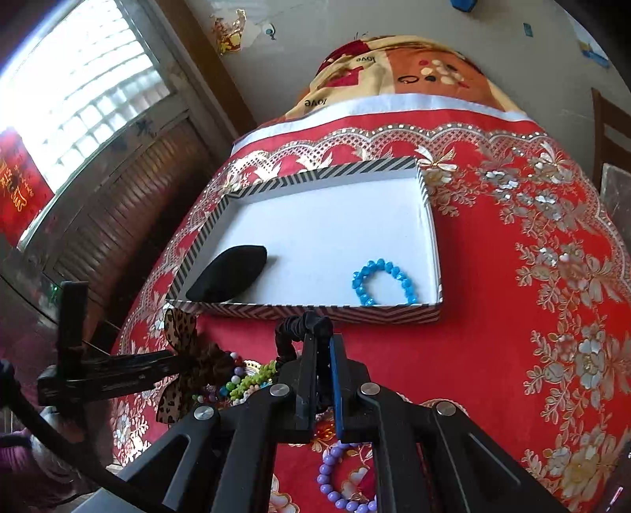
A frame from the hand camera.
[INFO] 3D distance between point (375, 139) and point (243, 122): 25.3 inches
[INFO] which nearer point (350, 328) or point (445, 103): Point (350, 328)
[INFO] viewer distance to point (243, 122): 29.5 inches
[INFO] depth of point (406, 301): 8.3 inches
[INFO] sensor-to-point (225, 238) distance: 14.9 inches
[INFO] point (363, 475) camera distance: 5.6 inches
